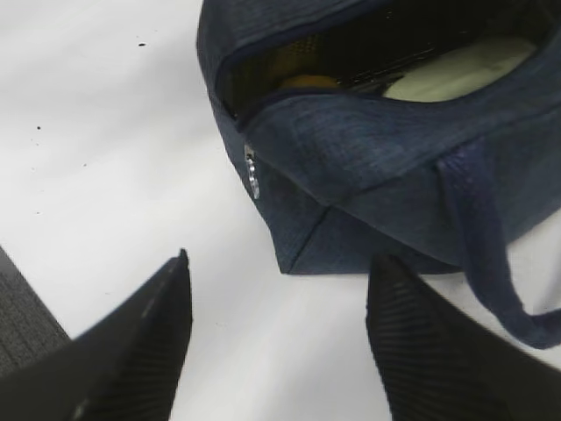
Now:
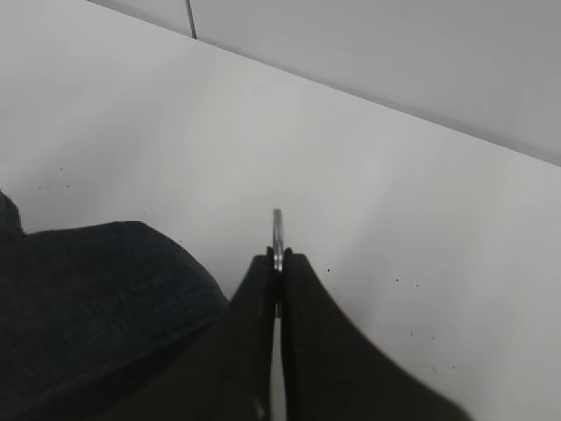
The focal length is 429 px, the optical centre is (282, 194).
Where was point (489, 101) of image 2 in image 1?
out of view
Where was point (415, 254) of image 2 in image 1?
out of view
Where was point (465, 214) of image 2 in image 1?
out of view
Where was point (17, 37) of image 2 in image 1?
out of view
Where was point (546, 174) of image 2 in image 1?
out of view
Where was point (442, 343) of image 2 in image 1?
out of view
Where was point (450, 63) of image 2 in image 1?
out of view
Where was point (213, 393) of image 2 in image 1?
on the gripper
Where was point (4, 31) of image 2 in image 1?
out of view
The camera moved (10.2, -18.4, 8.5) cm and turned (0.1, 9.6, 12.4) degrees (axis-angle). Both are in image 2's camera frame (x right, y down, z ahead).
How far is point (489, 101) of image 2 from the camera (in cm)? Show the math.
Same point in image 1: out of view, so can't triangulate
Estimated depth ≈ 38.2 cm
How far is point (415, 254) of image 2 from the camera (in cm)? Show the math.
Same point in image 1: out of view, so can't triangulate
Estimated depth ≈ 32.5 cm
